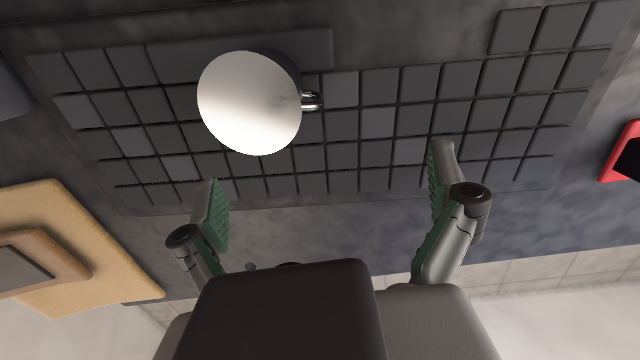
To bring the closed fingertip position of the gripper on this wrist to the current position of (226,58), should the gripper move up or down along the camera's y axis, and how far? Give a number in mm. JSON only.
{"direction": "up", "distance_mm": 100}

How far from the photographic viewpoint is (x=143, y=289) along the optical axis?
587 millimetres

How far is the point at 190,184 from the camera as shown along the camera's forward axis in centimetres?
40.2

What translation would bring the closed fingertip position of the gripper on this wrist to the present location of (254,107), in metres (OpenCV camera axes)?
(-0.063, -0.065, 0.064)

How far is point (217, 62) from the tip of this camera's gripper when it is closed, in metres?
0.138

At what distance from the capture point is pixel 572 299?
199.6cm

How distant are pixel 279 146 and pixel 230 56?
9.0cm

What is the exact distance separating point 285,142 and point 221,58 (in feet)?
0.300

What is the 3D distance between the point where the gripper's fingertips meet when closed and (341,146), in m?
0.215

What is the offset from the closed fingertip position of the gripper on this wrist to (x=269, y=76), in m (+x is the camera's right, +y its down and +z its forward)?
(-0.046, -0.088, 0.049)

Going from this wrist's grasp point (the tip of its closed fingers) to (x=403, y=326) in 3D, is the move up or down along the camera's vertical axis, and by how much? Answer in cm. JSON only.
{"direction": "down", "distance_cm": 3.5}

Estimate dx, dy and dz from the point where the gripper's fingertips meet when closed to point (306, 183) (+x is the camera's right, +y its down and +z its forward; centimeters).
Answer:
(-2.4, 1.0, 24.4)

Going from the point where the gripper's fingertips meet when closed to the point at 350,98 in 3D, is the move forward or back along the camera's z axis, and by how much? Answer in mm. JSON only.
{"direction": "forward", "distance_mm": 167}

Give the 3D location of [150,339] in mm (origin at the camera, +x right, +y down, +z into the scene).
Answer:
(-1643, 1546, 2260)

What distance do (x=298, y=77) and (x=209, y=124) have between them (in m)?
0.115

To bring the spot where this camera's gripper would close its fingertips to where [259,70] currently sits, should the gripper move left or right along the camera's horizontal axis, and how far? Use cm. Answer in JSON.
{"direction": "left", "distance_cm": 5.4}

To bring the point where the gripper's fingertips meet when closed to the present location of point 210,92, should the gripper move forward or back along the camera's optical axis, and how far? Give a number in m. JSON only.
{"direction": "forward", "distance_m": 0.056}

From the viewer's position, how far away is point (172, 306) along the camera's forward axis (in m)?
2.206

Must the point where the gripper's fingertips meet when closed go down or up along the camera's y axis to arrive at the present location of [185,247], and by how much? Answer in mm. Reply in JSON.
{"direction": "down", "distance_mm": 35}

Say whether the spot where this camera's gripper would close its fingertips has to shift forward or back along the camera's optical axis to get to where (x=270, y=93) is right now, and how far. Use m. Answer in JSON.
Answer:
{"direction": "forward", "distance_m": 0.057}
